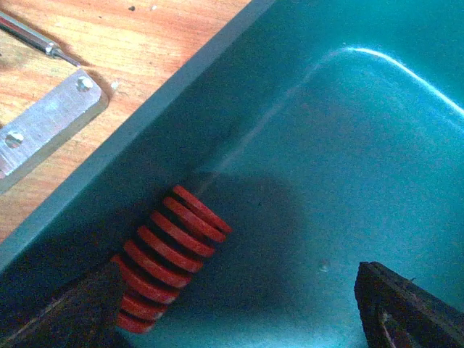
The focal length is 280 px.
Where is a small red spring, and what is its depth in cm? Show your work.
Position in the image: (158, 261)
Endpoints: (130, 239), (185, 284)
Apparent span = √((185 − 130)² + (284 − 239)²) = 71 px
True span ≈ 2.7 cm
Distance from the camera = focal length × true span / apparent span = 280 × 2.7 / 71 = 10.6 cm
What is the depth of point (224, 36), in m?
0.077
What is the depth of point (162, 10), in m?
0.154
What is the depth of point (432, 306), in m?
0.061
